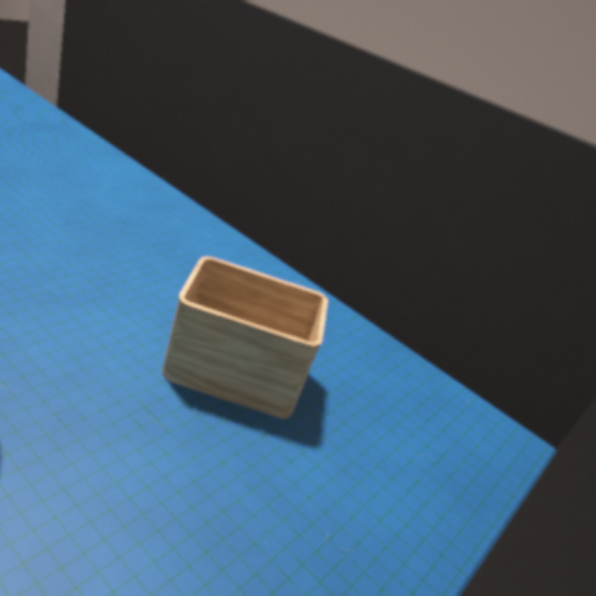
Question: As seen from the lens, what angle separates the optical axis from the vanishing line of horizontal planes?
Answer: Around 30°

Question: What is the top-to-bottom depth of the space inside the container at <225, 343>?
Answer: Around 0.057 m

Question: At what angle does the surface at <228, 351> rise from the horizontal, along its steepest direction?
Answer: Around 90°

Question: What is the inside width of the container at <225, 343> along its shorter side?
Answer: Around 0.057 m

